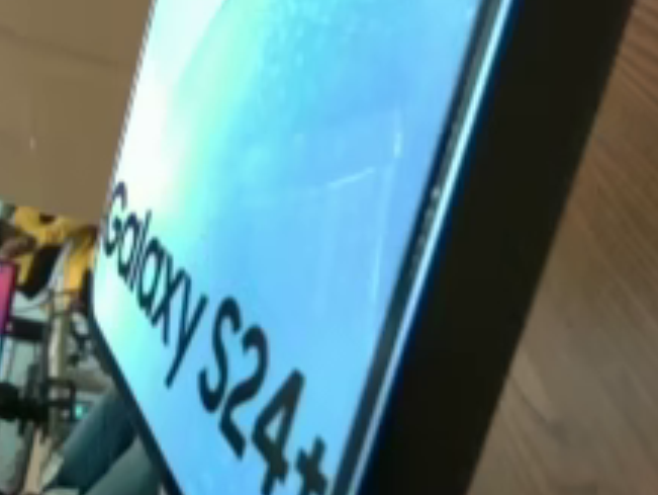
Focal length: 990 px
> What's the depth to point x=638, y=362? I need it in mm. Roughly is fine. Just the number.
396
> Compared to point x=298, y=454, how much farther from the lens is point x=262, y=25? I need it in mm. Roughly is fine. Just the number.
22
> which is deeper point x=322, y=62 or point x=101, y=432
point x=101, y=432
